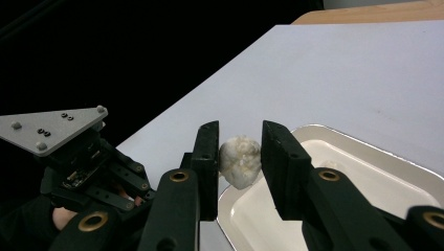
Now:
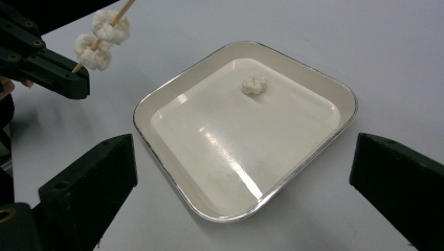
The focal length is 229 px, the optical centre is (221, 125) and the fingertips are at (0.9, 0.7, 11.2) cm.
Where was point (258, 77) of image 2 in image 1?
[330, 164]
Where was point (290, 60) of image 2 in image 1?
[362, 143]
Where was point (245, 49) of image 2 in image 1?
[312, 132]
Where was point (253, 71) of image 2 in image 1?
[324, 154]
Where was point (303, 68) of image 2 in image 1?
[379, 153]
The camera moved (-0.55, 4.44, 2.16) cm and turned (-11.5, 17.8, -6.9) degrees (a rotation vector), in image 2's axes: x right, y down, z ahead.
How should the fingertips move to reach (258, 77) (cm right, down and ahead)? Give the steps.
Same point in image 1: (330, 164)
Lens distortion: small
Without the rotation = (330, 164) rotated by (11.5, -17.8, 6.9) degrees = (249, 124)
Parallax in y = 124 − 77 = 47 px
Pixels from centre = 124 − 125 = -1 px
Depth = (focal length × move down − pixels from centre × move ahead) / parallax = (229 × 4.44 − (-1) × 2.16) / 47 = (1016.76 − (-2.16)) / 47 = 1018.92 / 47 = 21.7 cm
Right of the camera = (x − centre x) × depth / focal length = (258 − 221) × 21.7 / 229 = 3.5 cm
Down from the camera = (y − centre y) × depth / focal length = (77 − 125) × 21.7 / 229 = -4.5 cm
From the fingertips = (right, down, depth) − fingertips = (3.5, -4.5, 21.7) − (0.9, 0.7, 11.2) = (2.6, -5.2, 10.5) cm
Is that point where the fingertips would close? no
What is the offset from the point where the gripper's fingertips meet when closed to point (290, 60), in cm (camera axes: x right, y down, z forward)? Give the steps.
Same point in image 1: (362, 143)
Lens distortion: small
Without the rotation = (362, 143) rotated by (11.5, -17.8, 6.9) degrees = (277, 108)
Parallax in y = 108 − 60 = 48 px
Pixels from centre = 108 − 125 = -17 px
Depth = (focal length × move down − pixels from centre × move ahead) / parallax = (229 × 4.44 − (-17) × 2.16) / 48 = (1016.76 − (-36.72)) / 48 = 1053.48 / 48 = 21.9 cm
Right of the camera = (x − centre x) × depth / focal length = (290 − 221) × 21.9 / 229 = 6.6 cm
Down from the camera = (y − centre y) × depth / focal length = (60 − 125) × 21.9 / 229 = -6.2 cm
From the fingertips = (right, down, depth) − fingertips = (6.6, -6.2, 21.9) − (0.9, 0.7, 11.2) = (5.7, -6.9, 10.7) cm
Is that point where the fingertips would close? no
